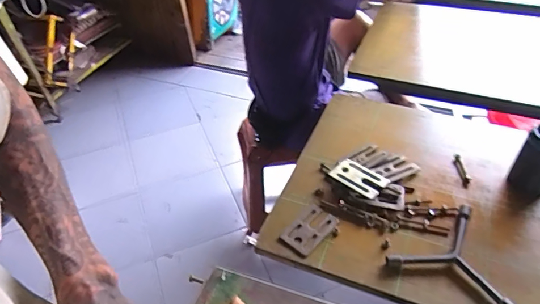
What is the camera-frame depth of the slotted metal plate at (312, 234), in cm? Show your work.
Edges: (290, 248), (327, 212)
Real span across the view ≈ 7.4 cm
Span in pixels = √((327 − 290)² + (248 − 212)²) = 52 px
Focal length ≈ 410 px
Distance from the camera = focal length × real span / span in pixels = 410 × 7.4 / 52 = 58.3 cm
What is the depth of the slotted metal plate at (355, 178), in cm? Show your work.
Edges: (336, 165), (380, 190)
Real span across the view ≈ 8.1 cm
Span in pixels = √((380 − 336)² + (190 − 165)²) = 51 px
Distance from the camera = focal length × real span / span in pixels = 410 × 8.1 / 51 = 65.1 cm
